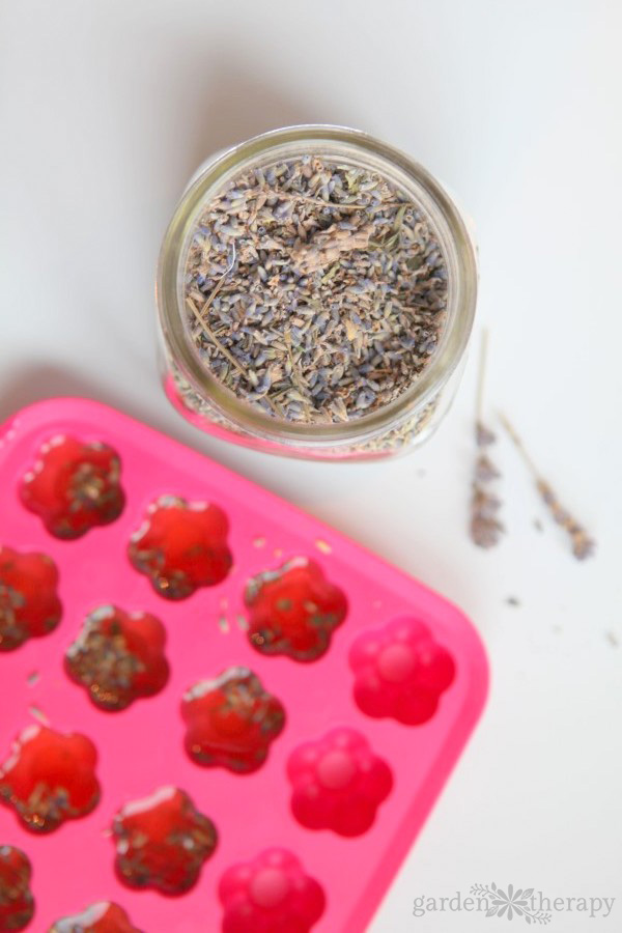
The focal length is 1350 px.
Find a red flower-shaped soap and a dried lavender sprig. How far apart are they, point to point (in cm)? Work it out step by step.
Red flower-shaped soap: pixel (181, 546), depth ≈ 39.6 cm
Dried lavender sprig: pixel (484, 472), depth ≈ 39.3 cm
Difference across the image ≈ 9.1 cm
Depth difference = 39.6 - 39.3 = 0.3 cm
Straight-line distance = √(difference across the image² + depth difference²) = √(9.1² + 0.3²) = 9.1 cm
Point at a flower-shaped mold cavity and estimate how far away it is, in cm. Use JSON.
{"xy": [338, 783], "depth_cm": 39.1}
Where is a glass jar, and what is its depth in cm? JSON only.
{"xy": [278, 430], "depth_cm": 32.4}
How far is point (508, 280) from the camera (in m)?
0.39
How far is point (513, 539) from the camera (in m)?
0.40
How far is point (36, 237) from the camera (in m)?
0.39
